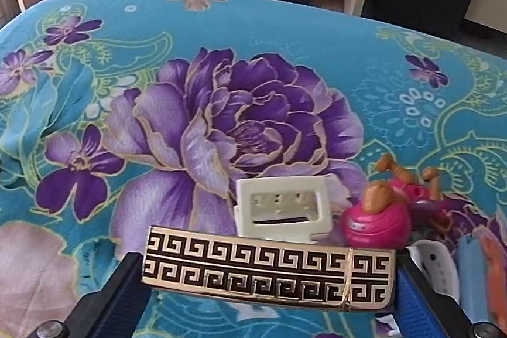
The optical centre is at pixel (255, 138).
In the camera's frame, with x right, y down, z forward, what is the (x, y, z) position of the gold-patterned bar in cm? Answer: (1.7, 3.5, 10.4)
